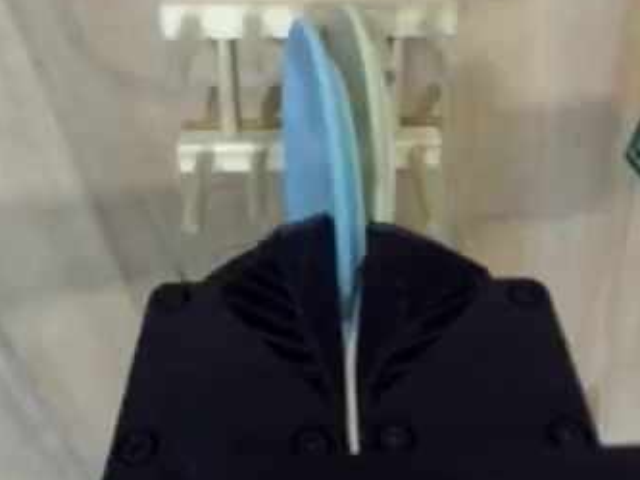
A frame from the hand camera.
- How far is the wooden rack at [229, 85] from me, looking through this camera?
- 32.0 cm
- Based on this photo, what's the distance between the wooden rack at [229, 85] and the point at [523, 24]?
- 13.8 cm
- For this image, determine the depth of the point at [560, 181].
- 36.6 cm
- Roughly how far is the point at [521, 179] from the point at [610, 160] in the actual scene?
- 4.7 cm
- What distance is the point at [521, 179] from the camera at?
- 36.5 cm
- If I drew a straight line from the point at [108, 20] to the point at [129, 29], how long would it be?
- 1.0 cm
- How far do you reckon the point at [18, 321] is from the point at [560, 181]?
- 31.2 cm
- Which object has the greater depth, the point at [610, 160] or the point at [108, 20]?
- The point at [610, 160]
